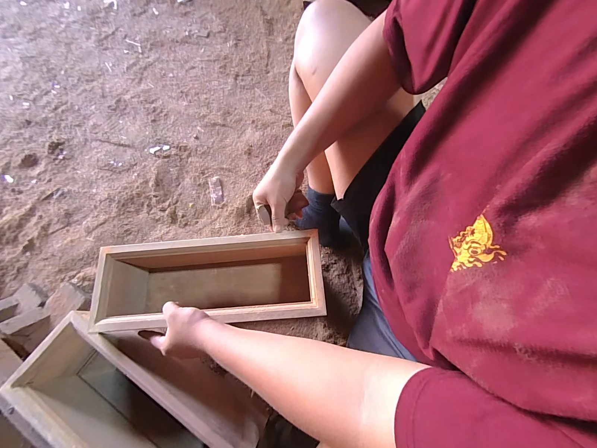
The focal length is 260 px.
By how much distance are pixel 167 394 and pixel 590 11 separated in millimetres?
592

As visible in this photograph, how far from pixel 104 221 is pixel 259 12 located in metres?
0.947

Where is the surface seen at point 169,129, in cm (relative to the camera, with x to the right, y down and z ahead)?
(-43.5, -31.9, 89.0)

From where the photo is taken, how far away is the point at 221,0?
107.1 cm

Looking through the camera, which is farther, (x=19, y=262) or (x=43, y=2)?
(x=43, y=2)

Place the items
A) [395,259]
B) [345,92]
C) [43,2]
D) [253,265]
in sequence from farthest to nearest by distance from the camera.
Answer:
[43,2] → [253,265] → [345,92] → [395,259]

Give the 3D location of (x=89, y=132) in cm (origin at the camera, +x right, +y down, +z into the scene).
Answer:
(-70.2, -30.9, 88.6)

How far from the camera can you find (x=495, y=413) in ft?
0.556

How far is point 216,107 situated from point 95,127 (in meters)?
0.412

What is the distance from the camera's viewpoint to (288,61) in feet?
3.108

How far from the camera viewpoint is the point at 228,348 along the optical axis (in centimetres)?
34.9

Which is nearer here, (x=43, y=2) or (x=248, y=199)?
(x=248, y=199)

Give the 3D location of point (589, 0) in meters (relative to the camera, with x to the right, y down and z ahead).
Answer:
(0.150, -0.115, 0.136)

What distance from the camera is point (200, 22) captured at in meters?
1.064

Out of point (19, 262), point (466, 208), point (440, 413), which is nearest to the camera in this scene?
point (440, 413)

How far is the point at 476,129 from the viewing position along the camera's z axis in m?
0.202

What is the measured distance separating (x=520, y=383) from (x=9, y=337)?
884 mm

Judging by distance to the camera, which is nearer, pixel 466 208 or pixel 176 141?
pixel 466 208

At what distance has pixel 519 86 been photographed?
0.557 ft

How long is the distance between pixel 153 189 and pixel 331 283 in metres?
0.598

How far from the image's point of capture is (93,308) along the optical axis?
43.2 cm

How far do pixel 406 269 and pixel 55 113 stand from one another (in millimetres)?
1231

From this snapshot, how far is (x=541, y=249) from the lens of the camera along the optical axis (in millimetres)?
154
